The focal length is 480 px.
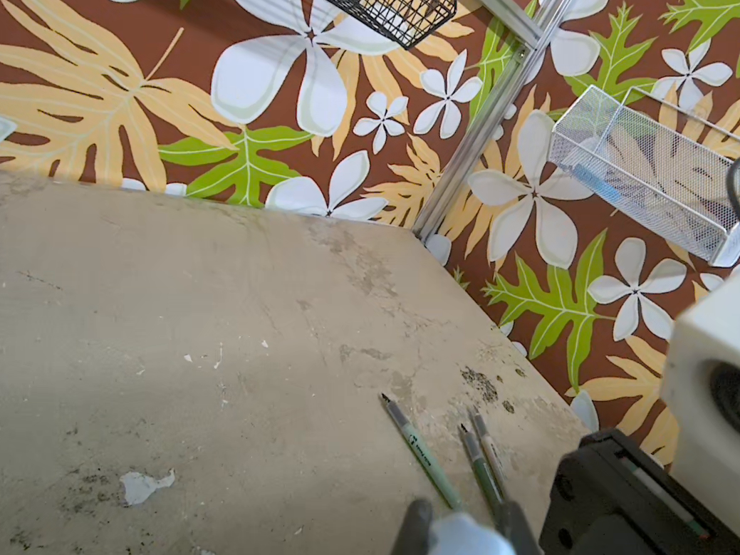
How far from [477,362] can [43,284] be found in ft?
1.502

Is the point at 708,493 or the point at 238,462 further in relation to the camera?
the point at 238,462

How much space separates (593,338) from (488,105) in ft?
1.388

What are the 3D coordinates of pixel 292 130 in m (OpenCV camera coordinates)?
(-0.096, -0.185, 0.670)

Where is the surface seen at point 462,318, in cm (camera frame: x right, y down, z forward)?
(14.6, 5.8, 71.7)

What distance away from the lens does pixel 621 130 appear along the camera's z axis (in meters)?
0.671

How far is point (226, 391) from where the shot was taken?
0.417 metres

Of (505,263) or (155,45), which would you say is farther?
(505,263)

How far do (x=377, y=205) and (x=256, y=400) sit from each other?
0.495 m

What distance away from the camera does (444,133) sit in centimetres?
83.1

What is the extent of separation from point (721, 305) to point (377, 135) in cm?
70.8

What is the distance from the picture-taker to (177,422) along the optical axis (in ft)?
1.237

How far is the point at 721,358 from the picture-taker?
0.252 ft

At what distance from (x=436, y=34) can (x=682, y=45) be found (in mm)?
360

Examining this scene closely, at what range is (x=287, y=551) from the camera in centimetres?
33.7

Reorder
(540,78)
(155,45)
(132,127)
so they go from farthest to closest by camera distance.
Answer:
(540,78) → (132,127) → (155,45)

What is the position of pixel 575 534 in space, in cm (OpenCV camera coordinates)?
(6.5, 7.6, 14.4)

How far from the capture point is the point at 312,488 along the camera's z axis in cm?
38.1

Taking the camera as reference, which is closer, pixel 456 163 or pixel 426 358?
pixel 426 358

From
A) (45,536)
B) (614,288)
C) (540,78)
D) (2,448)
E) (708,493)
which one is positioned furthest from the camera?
(540,78)

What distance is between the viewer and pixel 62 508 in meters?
0.307

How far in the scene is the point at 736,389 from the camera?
0.263ft

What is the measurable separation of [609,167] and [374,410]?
1.398 feet
